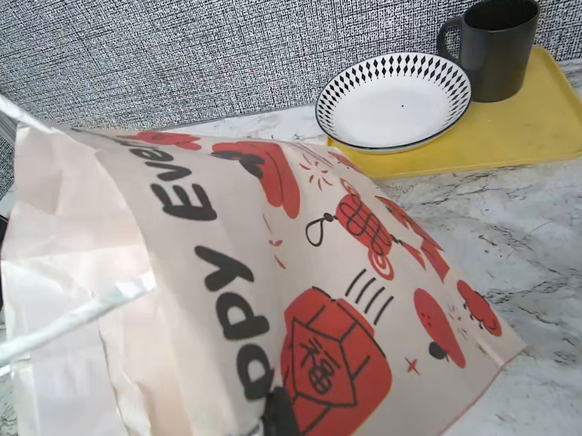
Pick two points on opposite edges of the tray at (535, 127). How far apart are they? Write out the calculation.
True span ≈ 26.2 cm
Edge pixels: (386, 178), (575, 92)
Apparent span = √((575 − 386)² + (178 − 92)²) = 208 px
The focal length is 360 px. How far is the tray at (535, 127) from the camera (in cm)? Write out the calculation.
Distance from the camera = focal length × true span / apparent span = 360 × 26.2 / 208 = 45.3 cm
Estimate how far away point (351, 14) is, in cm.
55.8
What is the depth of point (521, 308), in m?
0.337
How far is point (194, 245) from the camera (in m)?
0.101
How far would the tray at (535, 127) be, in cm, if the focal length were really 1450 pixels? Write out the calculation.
Distance from the camera = focal length × true span / apparent span = 1450 × 26.2 / 208 = 182.6 cm
